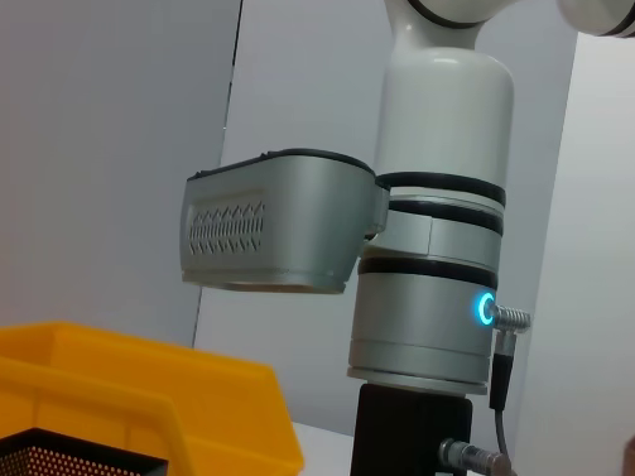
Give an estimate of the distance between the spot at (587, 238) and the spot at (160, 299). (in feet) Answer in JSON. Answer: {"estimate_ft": 6.8}
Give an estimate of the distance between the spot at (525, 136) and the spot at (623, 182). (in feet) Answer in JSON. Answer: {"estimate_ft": 6.1}
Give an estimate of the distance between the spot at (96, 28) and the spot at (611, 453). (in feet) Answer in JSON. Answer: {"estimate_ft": 8.1}
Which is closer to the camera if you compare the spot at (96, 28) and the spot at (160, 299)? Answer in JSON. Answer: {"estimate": "spot at (96, 28)"}
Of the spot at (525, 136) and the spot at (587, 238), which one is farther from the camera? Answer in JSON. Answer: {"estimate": "spot at (587, 238)"}
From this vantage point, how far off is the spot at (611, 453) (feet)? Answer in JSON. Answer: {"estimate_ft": 8.7}
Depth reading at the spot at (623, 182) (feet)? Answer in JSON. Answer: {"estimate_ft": 8.5}
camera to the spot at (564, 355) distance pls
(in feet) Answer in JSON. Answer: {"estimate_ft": 8.7}
